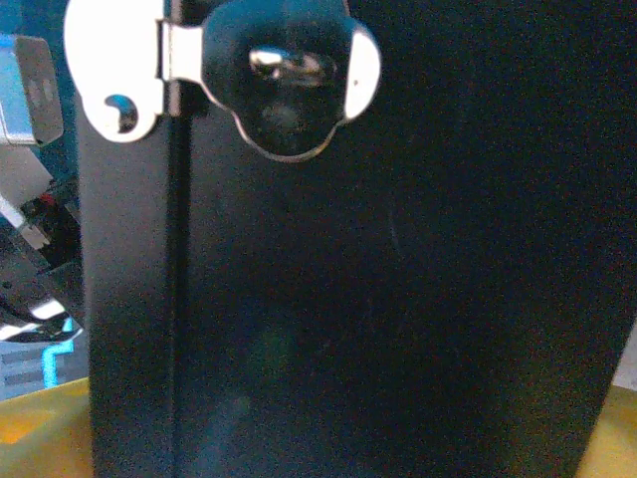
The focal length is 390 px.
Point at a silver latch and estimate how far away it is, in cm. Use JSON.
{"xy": [124, 50], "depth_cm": 5.0}
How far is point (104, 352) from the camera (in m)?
0.064
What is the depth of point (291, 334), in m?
0.060
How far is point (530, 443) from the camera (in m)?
0.062
